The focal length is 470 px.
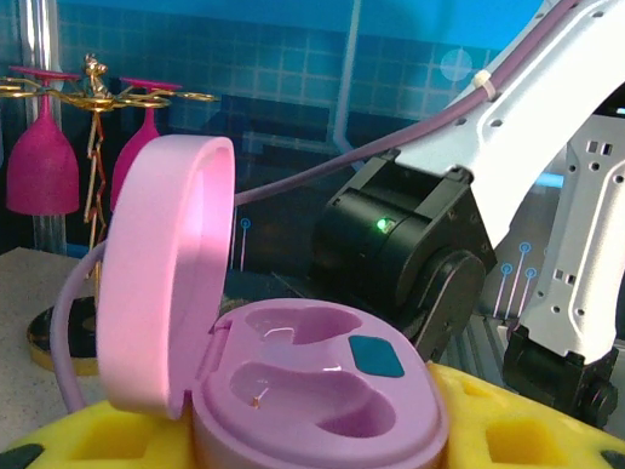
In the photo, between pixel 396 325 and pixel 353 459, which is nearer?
pixel 353 459

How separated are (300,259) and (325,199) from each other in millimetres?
114

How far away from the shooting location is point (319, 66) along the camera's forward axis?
0.700m

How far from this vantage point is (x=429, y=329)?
0.669ft

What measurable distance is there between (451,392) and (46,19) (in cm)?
87.9

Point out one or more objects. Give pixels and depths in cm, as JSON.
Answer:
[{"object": "charging case", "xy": [324, 409], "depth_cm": 7.8}]

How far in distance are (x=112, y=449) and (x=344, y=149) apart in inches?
26.80

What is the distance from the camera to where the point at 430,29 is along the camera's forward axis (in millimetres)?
658

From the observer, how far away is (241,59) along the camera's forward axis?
2.358ft

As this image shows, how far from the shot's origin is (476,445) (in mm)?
69

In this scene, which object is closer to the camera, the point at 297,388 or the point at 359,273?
the point at 297,388

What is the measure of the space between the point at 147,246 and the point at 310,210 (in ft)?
2.322

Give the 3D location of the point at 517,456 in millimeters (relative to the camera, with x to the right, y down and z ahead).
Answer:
(33, 36, 77)

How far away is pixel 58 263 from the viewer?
0.773 meters

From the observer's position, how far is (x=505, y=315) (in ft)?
2.477

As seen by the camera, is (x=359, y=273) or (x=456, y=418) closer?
(x=456, y=418)

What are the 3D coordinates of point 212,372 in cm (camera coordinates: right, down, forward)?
(-1.7, 2.3, 8.0)

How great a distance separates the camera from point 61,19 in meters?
0.752
